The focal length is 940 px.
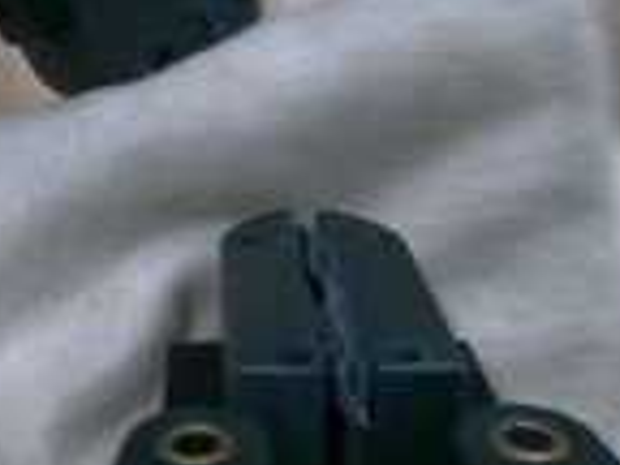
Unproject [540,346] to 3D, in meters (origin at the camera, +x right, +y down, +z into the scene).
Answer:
(0.025, 0.012, 0.104)

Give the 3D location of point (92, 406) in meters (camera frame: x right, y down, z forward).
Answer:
(-0.023, 0.018, 0.096)

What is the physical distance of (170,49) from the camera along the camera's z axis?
10.3 cm

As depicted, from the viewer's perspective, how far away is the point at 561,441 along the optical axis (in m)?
0.06

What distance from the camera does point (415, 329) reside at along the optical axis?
69 millimetres

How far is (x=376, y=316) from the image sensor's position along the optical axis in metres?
0.07

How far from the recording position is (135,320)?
9.3cm

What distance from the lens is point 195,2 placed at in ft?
0.34

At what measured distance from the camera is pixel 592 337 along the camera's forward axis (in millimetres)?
106

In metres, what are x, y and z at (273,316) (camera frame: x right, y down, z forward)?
(-0.003, 0.006, 0.073)

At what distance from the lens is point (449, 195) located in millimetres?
98

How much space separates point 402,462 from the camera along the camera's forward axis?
0.216ft
